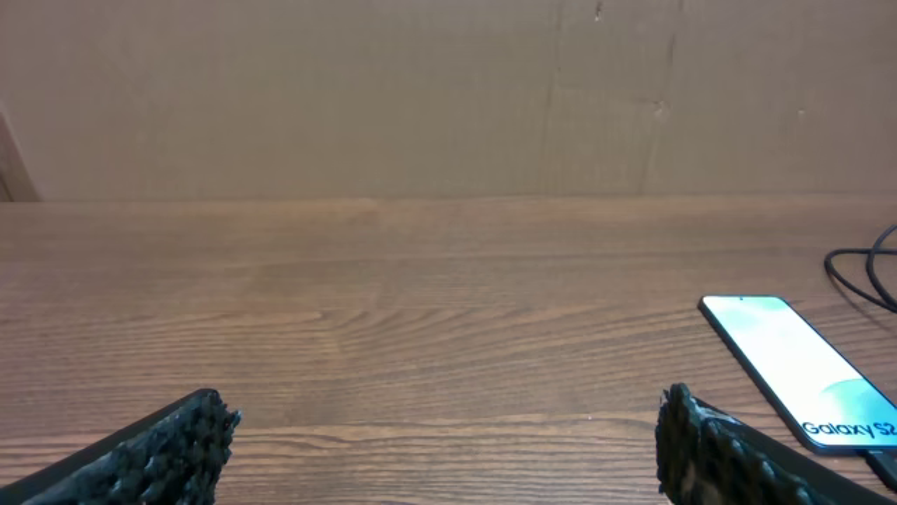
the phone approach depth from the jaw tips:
152 millimetres
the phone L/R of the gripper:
right
